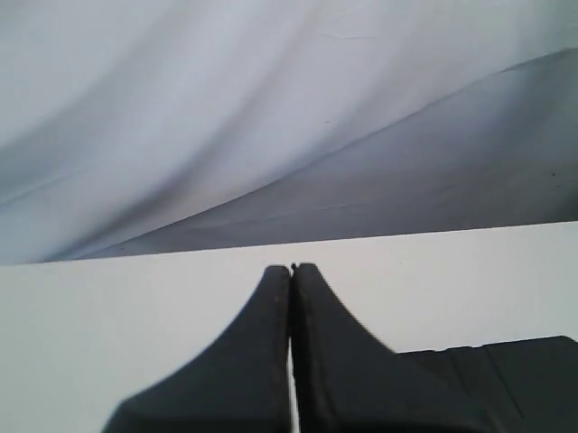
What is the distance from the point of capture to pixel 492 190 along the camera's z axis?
1003 mm

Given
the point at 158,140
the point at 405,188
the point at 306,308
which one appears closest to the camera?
the point at 306,308

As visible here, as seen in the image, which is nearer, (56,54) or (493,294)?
(493,294)

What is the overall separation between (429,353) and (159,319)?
327 mm

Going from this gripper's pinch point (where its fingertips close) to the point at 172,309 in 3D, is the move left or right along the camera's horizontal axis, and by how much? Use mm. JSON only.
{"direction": "left", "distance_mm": 151}

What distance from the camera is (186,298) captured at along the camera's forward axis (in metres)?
0.595

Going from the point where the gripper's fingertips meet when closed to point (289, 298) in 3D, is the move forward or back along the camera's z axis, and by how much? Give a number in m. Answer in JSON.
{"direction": "back", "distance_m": 0.022}

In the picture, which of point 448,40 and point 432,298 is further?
point 448,40

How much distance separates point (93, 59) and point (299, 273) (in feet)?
2.481

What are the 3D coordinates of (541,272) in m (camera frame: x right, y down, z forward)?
(0.340, 0.102, 0.602)

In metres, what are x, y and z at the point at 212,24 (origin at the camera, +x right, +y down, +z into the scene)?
(-0.123, -0.282, 0.735)

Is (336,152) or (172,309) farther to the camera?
(336,152)

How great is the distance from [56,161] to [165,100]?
0.243 meters

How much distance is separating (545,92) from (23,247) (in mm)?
1115

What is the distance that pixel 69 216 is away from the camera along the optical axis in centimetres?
91.6

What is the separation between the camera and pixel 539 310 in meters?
0.551

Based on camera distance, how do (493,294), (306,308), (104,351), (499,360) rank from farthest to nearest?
1. (493,294)
2. (104,351)
3. (499,360)
4. (306,308)

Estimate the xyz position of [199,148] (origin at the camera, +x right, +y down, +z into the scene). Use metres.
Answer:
(-0.170, -0.093, 0.856)

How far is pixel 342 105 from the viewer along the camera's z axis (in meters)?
0.840

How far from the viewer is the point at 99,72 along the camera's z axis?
2.491 ft

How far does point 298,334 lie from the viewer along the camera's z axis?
0.099 m

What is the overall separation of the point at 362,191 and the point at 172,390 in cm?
92.6

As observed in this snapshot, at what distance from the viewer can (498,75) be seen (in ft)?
2.762

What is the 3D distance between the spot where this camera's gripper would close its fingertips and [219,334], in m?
0.455

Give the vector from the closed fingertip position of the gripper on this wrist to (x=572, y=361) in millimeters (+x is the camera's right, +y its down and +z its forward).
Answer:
(287, 135, 334)

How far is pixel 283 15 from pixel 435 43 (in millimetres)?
278

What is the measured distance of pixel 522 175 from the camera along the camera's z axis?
3.226ft
